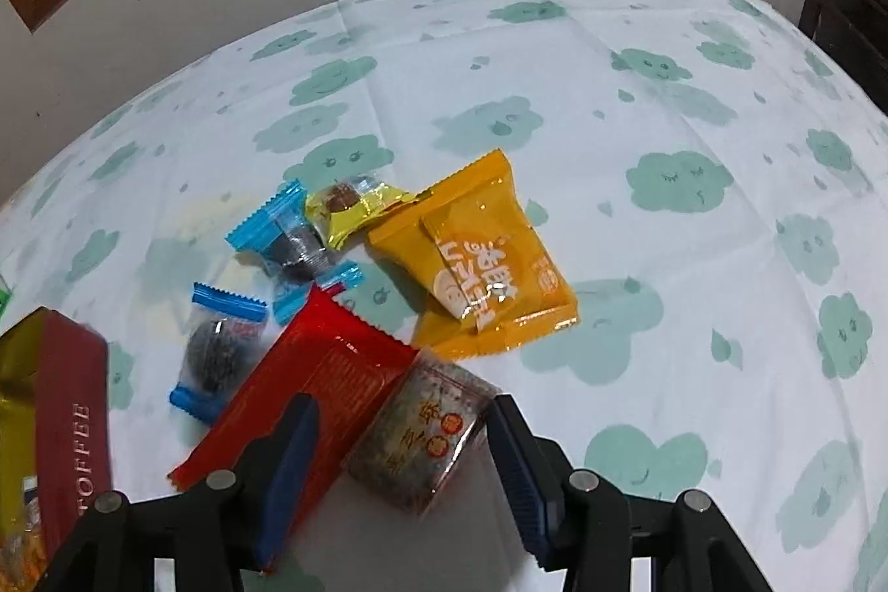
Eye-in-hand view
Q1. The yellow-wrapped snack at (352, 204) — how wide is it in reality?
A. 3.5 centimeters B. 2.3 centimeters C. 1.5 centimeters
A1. A

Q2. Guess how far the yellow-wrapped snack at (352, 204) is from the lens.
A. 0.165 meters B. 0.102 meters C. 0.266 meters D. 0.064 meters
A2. A

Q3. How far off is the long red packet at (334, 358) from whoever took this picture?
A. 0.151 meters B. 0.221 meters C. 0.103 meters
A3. A

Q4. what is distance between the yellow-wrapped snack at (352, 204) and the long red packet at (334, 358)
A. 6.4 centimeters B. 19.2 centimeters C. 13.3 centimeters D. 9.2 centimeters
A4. A

